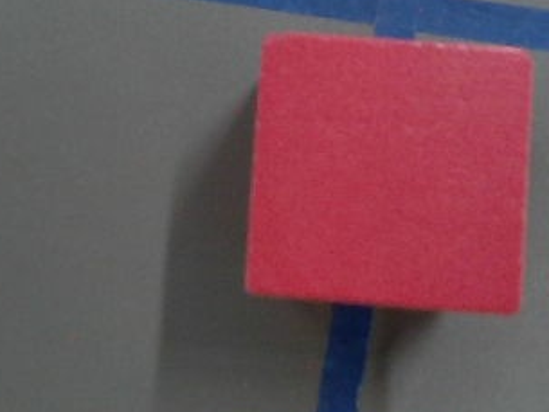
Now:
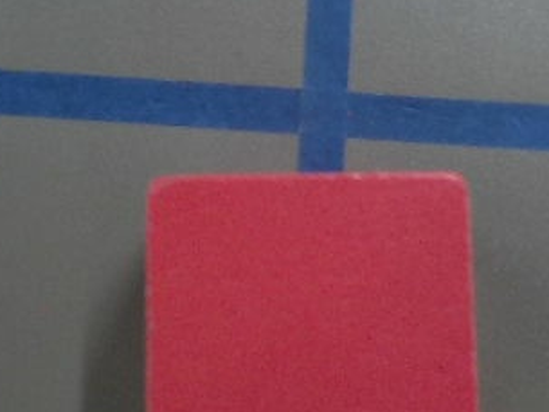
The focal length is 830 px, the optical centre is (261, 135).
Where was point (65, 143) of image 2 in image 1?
[167, 16]
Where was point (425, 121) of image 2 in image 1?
[488, 22]
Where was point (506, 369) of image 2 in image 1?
[538, 243]
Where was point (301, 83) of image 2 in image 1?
out of view
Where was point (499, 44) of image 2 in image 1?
out of view
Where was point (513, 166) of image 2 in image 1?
out of view
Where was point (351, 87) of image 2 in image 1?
out of view
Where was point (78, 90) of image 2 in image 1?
out of view
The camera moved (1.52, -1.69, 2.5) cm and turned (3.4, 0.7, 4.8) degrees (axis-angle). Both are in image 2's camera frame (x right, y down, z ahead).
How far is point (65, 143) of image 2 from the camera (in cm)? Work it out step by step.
Match in image 1: (167, 16)
Lens distortion: small
Corrected for the turn = (167, 16) rotated by (-3.4, -0.7, -4.8) degrees = (150, 74)
Shift in x = 150 - 65 = 85 px
Pixels from centre = 150 - 261 = -111 px
Depth = (focal length * move right - pixels from centre * move ahead) / shift = (830 * 1.52 - (-111) * 2.5) / 85 = (1261.6 - (-277.5)) / 85 = 1539.1 / 85 = 18.1 cm
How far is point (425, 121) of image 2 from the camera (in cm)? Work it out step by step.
Match in image 1: (488, 22)
Lens distortion: small
Corrected for the turn = (488, 22) rotated by (-3.4, -0.7, -4.8) degrees = (468, 54)
Shift in y = 54 - 121 = -67 px
Pixels from centre = 54 - 135 = -81 px
Depth = (focal length * move down - pixels from centre * move ahead) / shift = (830 * (-1.69) - (-81) * 2.5) / (-67) = (-1402.7 - (-202.5)) / (-67) = -1200.2 / (-67) = 17.9 cm
